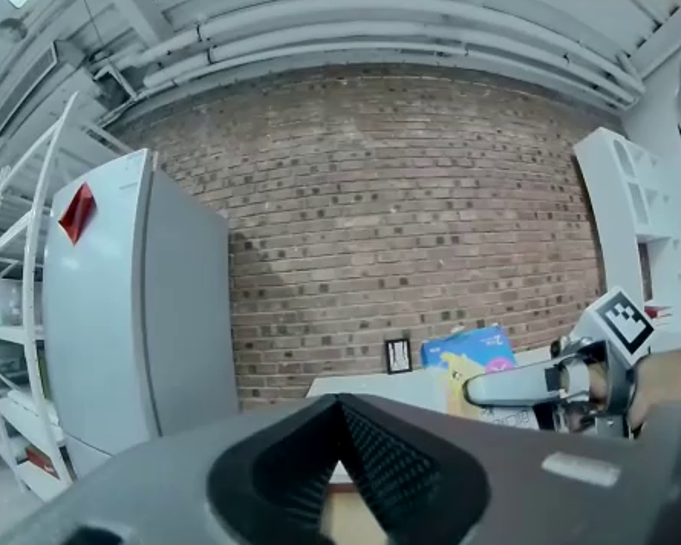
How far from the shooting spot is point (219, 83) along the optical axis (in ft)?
3.96

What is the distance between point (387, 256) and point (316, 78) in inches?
46.83

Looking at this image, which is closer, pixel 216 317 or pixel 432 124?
pixel 216 317

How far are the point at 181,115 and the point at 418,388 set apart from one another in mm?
2055

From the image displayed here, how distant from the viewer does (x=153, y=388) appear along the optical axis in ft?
1.51

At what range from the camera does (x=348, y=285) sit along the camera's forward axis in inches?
41.02

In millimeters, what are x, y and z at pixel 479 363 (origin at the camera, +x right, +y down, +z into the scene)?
(130, 83, 189)

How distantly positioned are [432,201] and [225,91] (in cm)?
147.1

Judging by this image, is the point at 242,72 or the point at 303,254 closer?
the point at 303,254

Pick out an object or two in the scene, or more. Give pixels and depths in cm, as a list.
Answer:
- box [472,352]: 19.9 cm

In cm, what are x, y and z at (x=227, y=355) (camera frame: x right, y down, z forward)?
(-48.6, 35.8, 89.3)

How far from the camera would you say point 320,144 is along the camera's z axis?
1.13 meters

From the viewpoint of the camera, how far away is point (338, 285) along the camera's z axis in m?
1.04

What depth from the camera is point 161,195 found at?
562mm

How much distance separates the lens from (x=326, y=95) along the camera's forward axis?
117.3 centimetres

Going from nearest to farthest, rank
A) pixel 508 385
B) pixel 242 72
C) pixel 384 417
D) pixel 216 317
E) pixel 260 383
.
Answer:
1. pixel 384 417
2. pixel 508 385
3. pixel 216 317
4. pixel 260 383
5. pixel 242 72

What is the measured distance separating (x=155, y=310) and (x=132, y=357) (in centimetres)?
14.7

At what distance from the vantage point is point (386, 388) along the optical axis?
0.81 meters
